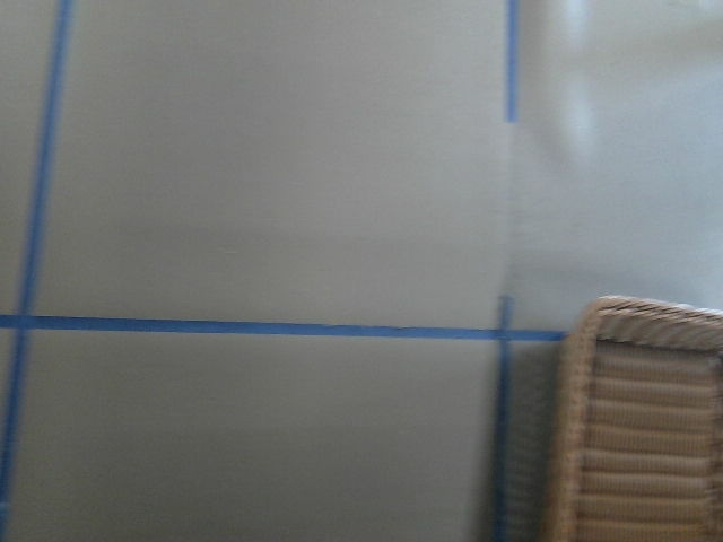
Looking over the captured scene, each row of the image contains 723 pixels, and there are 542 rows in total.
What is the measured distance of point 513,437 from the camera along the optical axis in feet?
1.541

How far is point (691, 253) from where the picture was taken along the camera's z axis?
0.546 meters

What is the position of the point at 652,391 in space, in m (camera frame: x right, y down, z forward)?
(0.280, 0.113, 0.506)

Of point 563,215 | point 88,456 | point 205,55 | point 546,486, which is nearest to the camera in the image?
point 88,456

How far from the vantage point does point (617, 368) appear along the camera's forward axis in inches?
19.65

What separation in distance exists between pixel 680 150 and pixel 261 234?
1.469 feet

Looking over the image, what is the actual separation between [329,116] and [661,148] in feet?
1.158

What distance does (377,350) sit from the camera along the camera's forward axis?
0.454 meters

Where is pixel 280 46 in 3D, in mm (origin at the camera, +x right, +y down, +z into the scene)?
(-71, -199, 460)

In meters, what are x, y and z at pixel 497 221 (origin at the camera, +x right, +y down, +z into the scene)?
(0.127, -0.049, 0.494)

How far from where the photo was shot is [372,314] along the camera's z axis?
456 mm

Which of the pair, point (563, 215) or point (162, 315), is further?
point (563, 215)

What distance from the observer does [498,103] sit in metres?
0.507

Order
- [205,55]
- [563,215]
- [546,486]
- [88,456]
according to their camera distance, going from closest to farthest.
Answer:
[88,456], [205,55], [546,486], [563,215]

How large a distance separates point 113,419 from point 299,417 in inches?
5.62

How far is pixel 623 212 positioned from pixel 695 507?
29.5 centimetres

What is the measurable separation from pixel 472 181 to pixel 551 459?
26.4 cm

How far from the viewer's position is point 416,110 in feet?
1.593

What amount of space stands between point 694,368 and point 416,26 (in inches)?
16.95

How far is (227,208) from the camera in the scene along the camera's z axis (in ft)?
1.431

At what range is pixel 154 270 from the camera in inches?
16.44

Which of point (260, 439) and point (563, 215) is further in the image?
point (563, 215)

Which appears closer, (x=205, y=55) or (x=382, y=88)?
(x=205, y=55)
